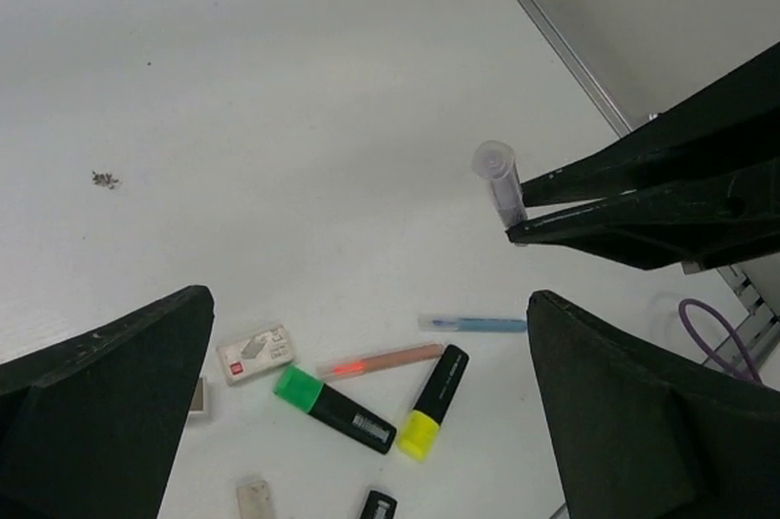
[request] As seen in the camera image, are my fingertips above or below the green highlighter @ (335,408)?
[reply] above
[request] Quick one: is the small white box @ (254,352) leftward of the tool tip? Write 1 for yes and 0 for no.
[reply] 1
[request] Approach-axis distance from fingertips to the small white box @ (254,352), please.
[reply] 10.7 cm
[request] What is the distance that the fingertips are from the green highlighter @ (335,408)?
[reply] 28.9 cm
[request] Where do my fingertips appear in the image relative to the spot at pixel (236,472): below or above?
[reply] above
